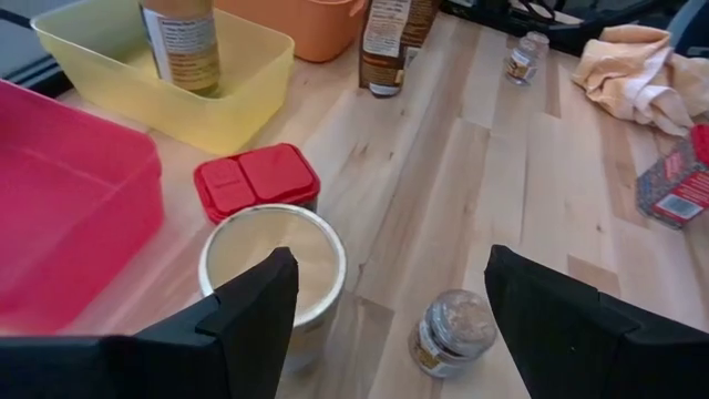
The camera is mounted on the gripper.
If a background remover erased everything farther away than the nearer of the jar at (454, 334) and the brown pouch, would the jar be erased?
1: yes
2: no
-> 2
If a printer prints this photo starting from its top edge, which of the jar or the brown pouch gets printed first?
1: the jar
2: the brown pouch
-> 2
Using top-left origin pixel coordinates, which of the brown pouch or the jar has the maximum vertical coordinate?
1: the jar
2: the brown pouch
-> 1
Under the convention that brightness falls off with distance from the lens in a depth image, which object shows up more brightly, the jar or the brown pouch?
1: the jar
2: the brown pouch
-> 1
